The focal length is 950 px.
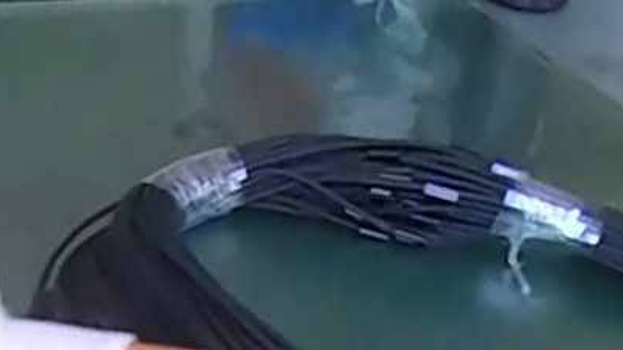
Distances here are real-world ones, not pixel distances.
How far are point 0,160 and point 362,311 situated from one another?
67.2cm

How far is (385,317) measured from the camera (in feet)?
1.894

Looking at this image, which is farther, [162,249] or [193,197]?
[193,197]

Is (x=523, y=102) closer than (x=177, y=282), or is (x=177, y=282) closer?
(x=177, y=282)

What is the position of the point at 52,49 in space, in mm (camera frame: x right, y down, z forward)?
(-255, -124, 942)

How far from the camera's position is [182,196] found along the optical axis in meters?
0.530

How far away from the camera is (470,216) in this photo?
0.543 metres

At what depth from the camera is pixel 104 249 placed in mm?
486

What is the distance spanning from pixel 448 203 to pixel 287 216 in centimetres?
9.5

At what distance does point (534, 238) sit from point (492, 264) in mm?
30

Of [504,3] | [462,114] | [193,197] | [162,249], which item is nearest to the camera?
[162,249]

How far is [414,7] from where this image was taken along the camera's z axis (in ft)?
3.631

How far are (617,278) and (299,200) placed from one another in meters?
0.188

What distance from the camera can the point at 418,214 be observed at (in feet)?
1.799

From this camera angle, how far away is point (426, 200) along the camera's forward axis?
0.543m

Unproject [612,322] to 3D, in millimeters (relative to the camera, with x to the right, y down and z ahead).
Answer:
(176, 86, 555)

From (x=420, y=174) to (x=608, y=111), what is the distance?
0.862 ft

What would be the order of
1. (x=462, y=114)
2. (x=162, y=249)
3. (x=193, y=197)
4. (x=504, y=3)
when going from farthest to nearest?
(x=462, y=114)
(x=504, y=3)
(x=193, y=197)
(x=162, y=249)

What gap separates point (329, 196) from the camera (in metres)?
0.553

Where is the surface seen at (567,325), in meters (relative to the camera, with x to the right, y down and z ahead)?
(0.150, 0.089, 0.560)

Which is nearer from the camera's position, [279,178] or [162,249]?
[162,249]

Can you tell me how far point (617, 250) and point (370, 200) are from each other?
14.1 centimetres

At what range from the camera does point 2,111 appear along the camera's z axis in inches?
40.49
